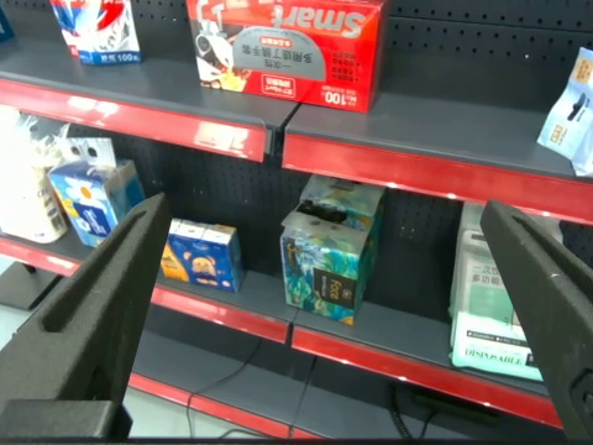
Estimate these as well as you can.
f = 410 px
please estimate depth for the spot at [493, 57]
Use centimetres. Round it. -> 61 cm
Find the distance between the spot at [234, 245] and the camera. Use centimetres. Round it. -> 72 cm
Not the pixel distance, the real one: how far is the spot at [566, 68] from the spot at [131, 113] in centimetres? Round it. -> 61 cm
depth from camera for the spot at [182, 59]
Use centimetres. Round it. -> 61 cm
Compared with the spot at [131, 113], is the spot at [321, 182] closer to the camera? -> no
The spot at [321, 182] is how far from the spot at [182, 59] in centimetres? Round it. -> 29 cm
